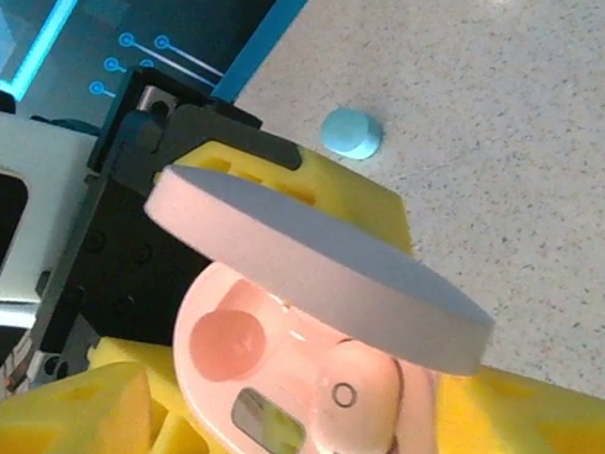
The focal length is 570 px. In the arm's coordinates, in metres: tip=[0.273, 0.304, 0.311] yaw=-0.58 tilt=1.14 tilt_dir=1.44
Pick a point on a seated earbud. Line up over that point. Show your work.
Seated earbud: at (355, 408)
Where the gripper would land: (320, 394)
Gap right in the image ~ 0.006 m
Gap up in the image ~ -0.002 m
Image right, in the arm's axes = (cos(yaw), sin(yaw)) = (cos(-0.58), sin(-0.58)) = (0.836, -0.548)
Image up, in the arm's axes = (-sin(yaw), cos(yaw)) = (0.548, 0.836)
Move = gap right * image right + gap up * image up = 0.006 * (0.836, -0.548) + (-0.002) * (0.548, 0.836) = (0.004, -0.005) m
Target = tip + move = (0.273, 0.304) + (0.004, -0.005) = (0.277, 0.299) m
Distance to move = sqrt(0.004**2 + (-0.005)**2) = 0.006 m
Lined up already (within 0.02 m)? 0.006 < 0.02, so yes
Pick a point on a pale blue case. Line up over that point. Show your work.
Pale blue case: at (351, 132)
Where the gripper would land: (320, 394)
Gap right in the image ~ -0.187 m, after correcting for the viewing angle (in raw pixels, the point is right of the landing spot)
Gap up in the image ~ 0.263 m
Image right, in the arm's axes = (cos(yaw), sin(yaw)) = (cos(-0.58), sin(-0.58)) = (0.836, -0.548)
Image up, in the arm's axes = (-sin(yaw), cos(yaw)) = (0.548, 0.836)
Move = gap right * image right + gap up * image up = -0.187 * (0.836, -0.548) + 0.263 * (0.548, 0.836) = (-0.012, 0.322) m
Target = tip + move = (0.273, 0.304) + (-0.012, 0.322) = (0.261, 0.626) m
Distance to move = sqrt((-0.012)**2 + 0.322**2) = 0.322 m
Lined up already (within 0.02 m)? 0.322 >= 0.02, so no
